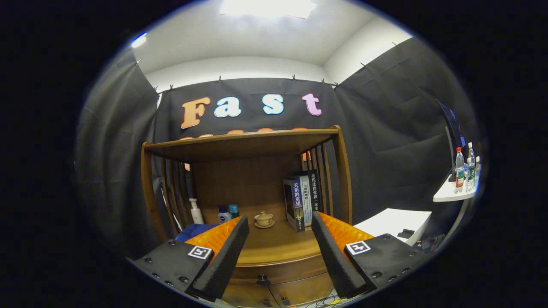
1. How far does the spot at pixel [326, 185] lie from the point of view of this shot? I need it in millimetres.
454 millimetres
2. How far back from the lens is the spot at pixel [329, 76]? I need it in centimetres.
179.5 centimetres
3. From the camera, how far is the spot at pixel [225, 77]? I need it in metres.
1.366 metres
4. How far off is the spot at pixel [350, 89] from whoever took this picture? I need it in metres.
1.315 metres
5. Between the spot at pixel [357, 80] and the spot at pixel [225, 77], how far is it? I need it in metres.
1.593 metres
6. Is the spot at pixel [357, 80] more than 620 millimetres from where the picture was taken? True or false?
true
